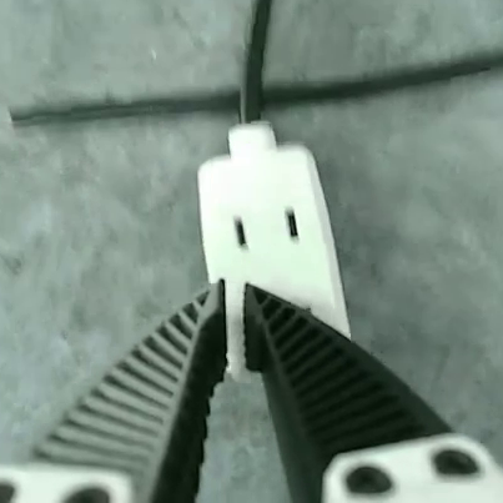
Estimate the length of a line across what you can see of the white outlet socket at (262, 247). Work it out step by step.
True size ~ 3.0 cm
Opposite edges: (205, 259), (332, 234)
Size in pixels = sqrt((332 - 205)**2 + (259 - 234)**2) = 129 px
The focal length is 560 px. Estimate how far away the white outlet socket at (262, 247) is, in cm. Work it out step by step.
Depth = focal length * true size / size in pixels = 560 * 3.0 / 129 = 13.0 cm
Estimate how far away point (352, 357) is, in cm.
9.3
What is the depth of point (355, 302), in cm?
14.8
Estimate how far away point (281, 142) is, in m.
0.149
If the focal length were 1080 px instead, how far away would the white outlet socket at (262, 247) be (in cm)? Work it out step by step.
Depth = focal length * true size / size in pixels = 1080 * 3.0 / 129 = 25.1 cm
